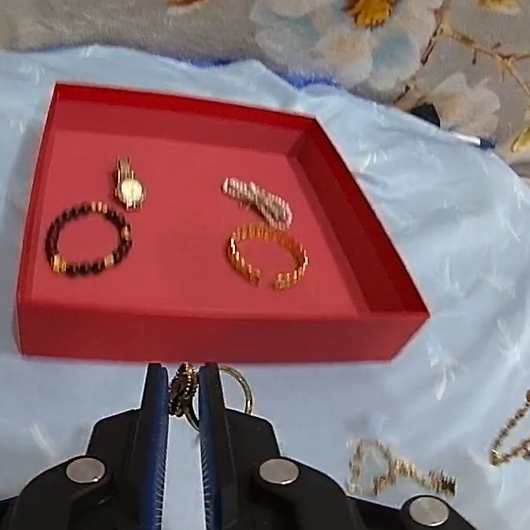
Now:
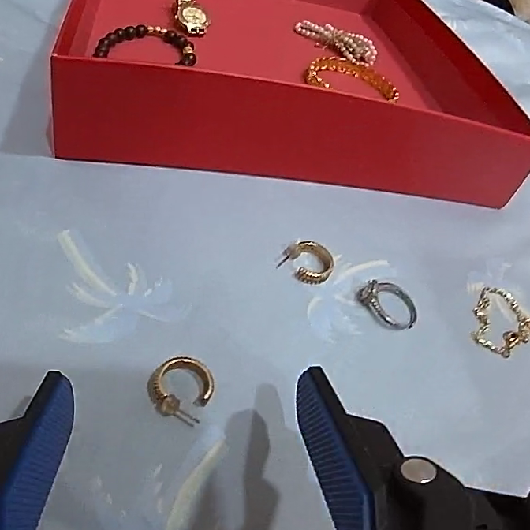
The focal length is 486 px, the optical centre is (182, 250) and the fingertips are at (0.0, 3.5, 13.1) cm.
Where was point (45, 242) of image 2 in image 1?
[23, 434]
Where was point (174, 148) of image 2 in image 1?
[112, 353]
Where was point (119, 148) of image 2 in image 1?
[70, 353]
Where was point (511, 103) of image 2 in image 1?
[404, 273]
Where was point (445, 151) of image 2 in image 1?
[338, 333]
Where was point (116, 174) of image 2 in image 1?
[68, 371]
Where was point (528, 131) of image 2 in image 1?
[414, 307]
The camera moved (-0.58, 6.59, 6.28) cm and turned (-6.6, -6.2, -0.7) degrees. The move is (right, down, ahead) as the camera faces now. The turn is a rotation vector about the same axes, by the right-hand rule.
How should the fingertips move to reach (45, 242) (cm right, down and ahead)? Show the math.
In image 1: (23, 434)
Lens distortion: too large to triangulate
Estimated depth ≈ 16.8 cm
Right of the camera ≈ -4.9 cm
Down from the camera ≈ -0.3 cm
From the fingertips = (right, down, depth) - fingertips = (-4.9, -0.3, 16.8) - (0.0, 3.5, 13.1) = (-4.9, -3.8, 3.7) cm
Between the fingers? no
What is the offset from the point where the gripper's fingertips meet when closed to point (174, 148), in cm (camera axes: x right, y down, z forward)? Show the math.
In image 1: (112, 353)
Lens distortion: small
Corrected for the turn = (112, 353) rotated by (6.6, 6.2, 0.7) degrees = (165, 294)
Parallax in y = 294 - 148 = 146 px
Pixels from centre = 294 - 250 = 44 px
Depth = (focal length * move down - pixels from centre * move ahead) / parallax = (486 * 6.59 - 44 * 6.28) / 146 = (3202.74 - 276.32) / 146 = 2926.42 / 146 = 20.0 cm
Right of the camera = (x - centre x) * depth / focal length = (174 - 182) * 20.0 / 486 = -0.3 cm
Down from the camera = (y - centre y) * depth / focal length = (148 - 250) * 20.0 / 486 = -4.2 cm
From the fingertips = (right, down, depth) - fingertips = (-0.3, -4.2, 20.0) - (0.0, 3.5, 13.1) = (-0.3, -7.7, 6.9) cm
Between the fingers? no
